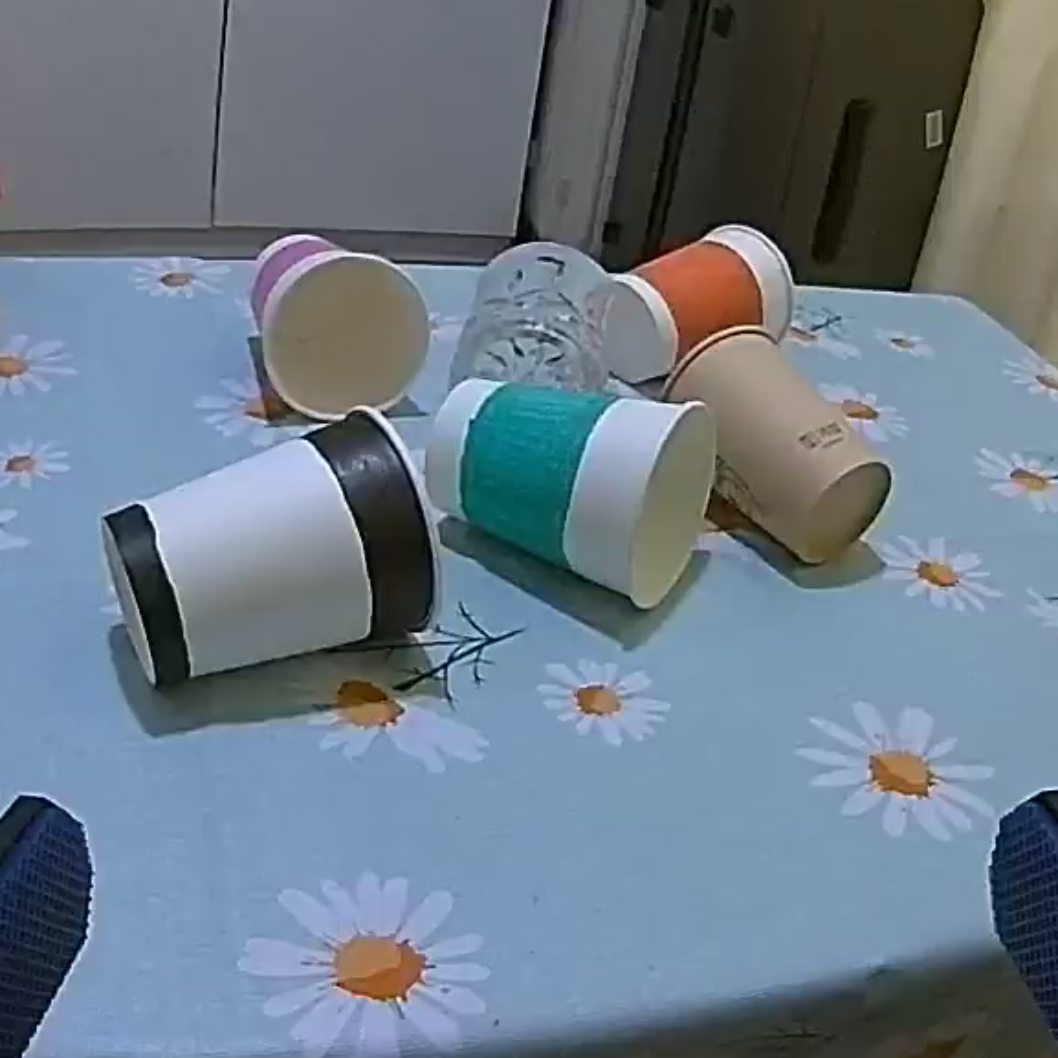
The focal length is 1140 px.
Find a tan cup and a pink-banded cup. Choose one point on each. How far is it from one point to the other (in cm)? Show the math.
Tan cup: pixel (783, 451), depth ≈ 43.7 cm
Pink-banded cup: pixel (338, 323), depth ≈ 47.7 cm
Difference across the image ≈ 19.1 cm
Depth difference = 47.7 − 43.7 = 4.0 cm
Straight-line distance = √(difference across the image² + depth difference²) = √(19.1² + 4.0²) = 19.5 cm
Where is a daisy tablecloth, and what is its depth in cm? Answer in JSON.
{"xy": [178, 846], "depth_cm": 28.3}
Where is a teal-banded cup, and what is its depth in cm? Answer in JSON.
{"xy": [573, 488], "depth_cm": 38.6}
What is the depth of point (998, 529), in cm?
50.6
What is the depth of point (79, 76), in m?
1.521
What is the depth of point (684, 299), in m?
0.553
